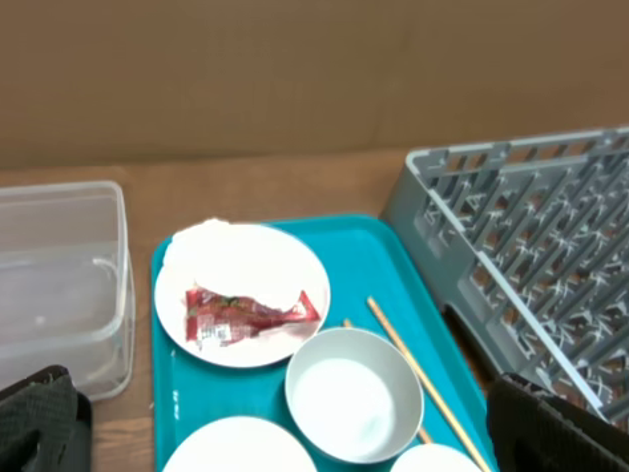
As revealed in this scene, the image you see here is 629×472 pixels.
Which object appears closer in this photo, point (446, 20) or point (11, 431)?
point (11, 431)

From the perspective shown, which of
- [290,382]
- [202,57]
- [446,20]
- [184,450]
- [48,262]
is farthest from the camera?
[446,20]

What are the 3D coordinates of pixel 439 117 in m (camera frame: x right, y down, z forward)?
(0.198, -0.189, 0.706)

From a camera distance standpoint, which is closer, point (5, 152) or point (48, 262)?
point (48, 262)

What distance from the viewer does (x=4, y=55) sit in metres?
0.47

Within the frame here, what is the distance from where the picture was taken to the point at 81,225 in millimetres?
452

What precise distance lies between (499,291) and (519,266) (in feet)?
0.46

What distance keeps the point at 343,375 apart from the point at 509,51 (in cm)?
52.9

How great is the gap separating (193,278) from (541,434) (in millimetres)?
379

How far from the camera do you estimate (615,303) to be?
1.745 ft

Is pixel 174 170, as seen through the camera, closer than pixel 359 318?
No

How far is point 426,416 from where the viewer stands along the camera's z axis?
41.5 cm

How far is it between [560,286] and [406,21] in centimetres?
38.5

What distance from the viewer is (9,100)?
1.678ft

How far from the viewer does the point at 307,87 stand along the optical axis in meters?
0.60

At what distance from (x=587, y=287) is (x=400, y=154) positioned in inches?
13.44

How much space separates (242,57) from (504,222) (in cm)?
41.0

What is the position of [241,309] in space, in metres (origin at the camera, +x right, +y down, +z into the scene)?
(-0.072, 0.072, 0.419)

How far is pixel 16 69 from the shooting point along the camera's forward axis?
488mm

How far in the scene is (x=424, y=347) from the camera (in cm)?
46.9

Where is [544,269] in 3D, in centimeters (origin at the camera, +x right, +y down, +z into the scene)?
(27.2, 4.0, 53.1)

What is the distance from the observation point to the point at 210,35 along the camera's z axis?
0.52m

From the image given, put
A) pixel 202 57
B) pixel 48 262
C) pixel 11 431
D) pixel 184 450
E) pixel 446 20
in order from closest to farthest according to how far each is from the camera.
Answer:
pixel 11 431 < pixel 184 450 < pixel 48 262 < pixel 202 57 < pixel 446 20
